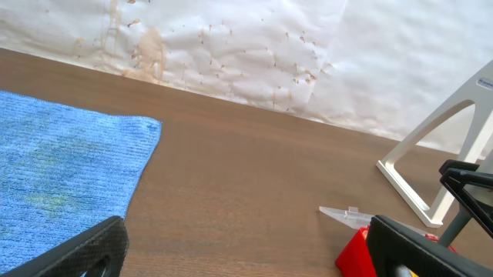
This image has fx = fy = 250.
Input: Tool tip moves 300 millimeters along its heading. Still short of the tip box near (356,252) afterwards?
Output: No
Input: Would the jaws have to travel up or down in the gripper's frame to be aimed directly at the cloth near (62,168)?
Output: Down
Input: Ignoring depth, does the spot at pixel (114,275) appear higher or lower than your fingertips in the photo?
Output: Lower
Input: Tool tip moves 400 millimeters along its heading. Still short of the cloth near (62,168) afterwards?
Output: No
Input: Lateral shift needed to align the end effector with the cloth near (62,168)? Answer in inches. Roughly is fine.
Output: 9 inches left
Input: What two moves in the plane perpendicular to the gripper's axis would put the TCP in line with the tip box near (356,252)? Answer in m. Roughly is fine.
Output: 0.12 meters right, 0.16 meters down
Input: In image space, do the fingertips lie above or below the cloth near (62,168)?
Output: Below
